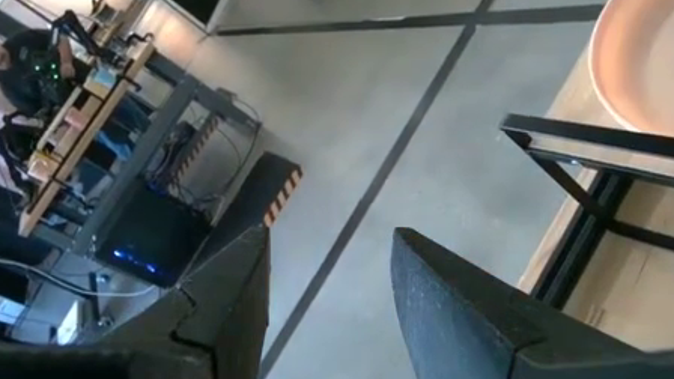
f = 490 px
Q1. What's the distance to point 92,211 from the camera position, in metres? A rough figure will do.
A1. Estimated at 2.76 m.

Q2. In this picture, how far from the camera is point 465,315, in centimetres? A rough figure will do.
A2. It's about 7 cm away.

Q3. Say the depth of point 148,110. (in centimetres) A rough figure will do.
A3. Roughly 306 cm.

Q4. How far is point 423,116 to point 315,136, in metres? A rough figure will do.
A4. Roughly 0.72 m.

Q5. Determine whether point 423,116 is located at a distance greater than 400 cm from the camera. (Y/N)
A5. N.

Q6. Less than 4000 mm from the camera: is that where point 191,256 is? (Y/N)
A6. Y.

